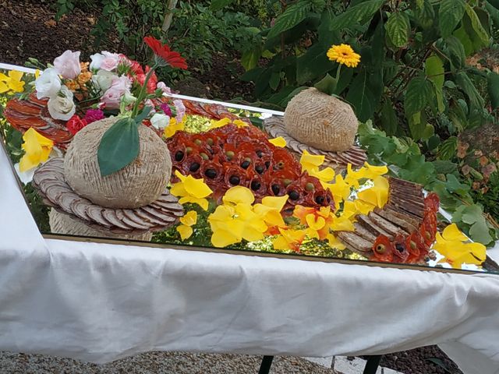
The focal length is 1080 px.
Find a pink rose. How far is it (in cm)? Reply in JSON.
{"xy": [116, 92], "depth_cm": 250.3}
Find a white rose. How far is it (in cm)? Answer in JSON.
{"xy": [61, 105], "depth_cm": 246.4}
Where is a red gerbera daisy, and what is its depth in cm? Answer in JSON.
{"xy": [165, 53], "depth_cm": 213.9}
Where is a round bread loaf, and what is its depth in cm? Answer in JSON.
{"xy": [122, 180], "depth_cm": 206.7}
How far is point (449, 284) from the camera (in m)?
2.175
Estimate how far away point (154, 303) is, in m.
2.016
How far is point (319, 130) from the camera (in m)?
2.635
